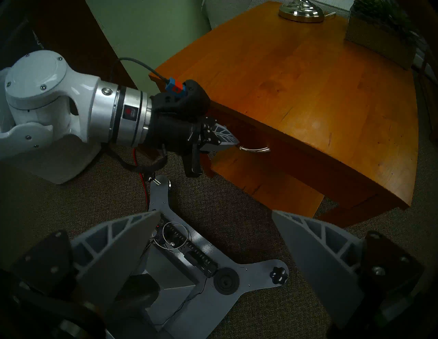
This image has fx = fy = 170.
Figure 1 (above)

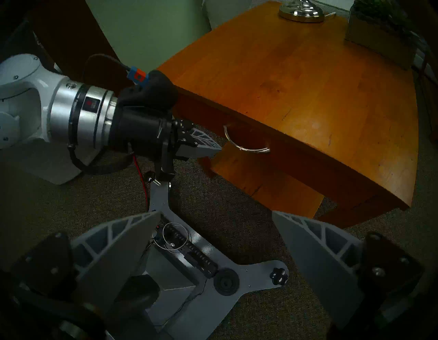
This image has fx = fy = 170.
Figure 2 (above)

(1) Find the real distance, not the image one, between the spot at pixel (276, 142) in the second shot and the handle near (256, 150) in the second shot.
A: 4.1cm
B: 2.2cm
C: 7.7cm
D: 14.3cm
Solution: A
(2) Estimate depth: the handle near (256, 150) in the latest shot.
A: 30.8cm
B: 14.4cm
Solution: A
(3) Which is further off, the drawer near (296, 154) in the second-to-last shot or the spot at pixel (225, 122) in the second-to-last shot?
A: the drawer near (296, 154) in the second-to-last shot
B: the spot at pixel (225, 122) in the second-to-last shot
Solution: B
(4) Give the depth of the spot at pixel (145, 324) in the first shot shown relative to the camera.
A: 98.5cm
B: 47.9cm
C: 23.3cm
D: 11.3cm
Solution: B
